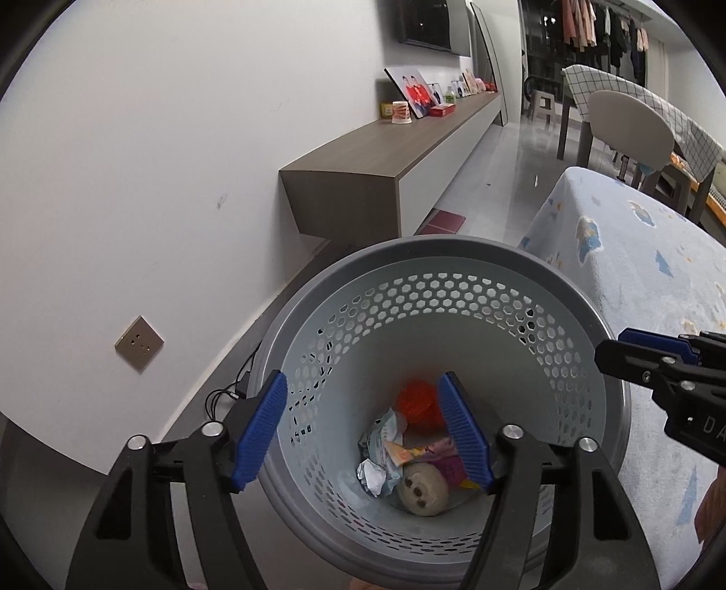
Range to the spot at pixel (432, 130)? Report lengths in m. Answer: 0.741 m
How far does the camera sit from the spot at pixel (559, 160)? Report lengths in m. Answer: 1.561 m
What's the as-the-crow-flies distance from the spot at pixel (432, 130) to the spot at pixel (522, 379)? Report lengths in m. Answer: 0.795 m
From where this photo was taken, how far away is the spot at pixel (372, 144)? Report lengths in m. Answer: 0.677 m
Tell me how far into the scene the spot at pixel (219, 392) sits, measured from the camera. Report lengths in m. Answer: 0.637 m
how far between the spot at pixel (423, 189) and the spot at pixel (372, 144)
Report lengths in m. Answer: 0.196 m
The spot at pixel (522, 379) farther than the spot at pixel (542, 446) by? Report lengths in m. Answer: 0.190 m
